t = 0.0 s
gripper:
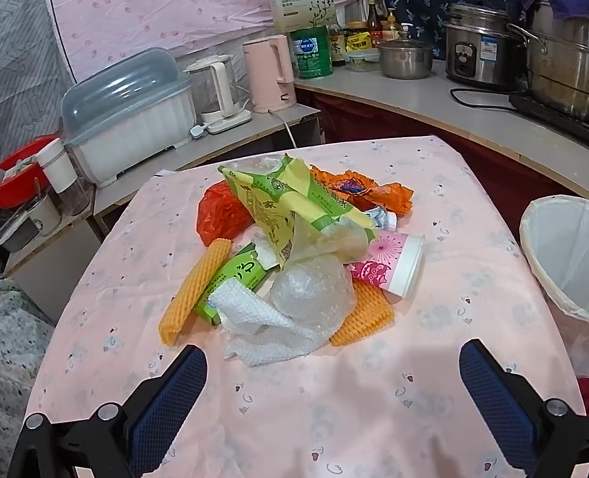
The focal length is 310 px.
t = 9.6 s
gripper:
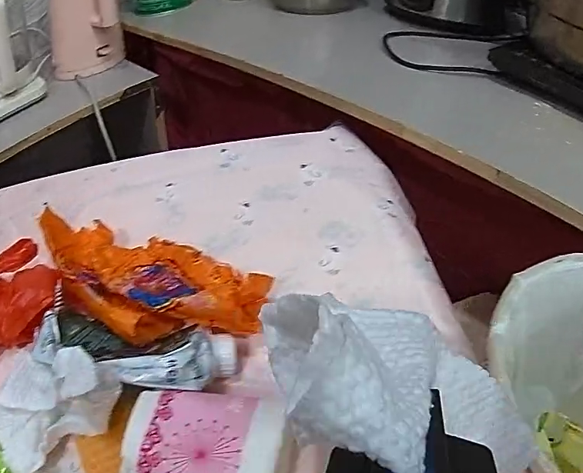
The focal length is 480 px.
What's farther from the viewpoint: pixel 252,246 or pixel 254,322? pixel 252,246
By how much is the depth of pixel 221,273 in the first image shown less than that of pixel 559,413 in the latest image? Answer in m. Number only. 0.092
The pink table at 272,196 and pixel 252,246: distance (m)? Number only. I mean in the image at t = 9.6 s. 0.067
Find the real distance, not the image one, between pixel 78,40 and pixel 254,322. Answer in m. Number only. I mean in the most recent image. 0.705
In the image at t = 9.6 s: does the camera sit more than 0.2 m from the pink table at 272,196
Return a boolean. True
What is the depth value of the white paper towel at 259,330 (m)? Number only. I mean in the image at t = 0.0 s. 0.289
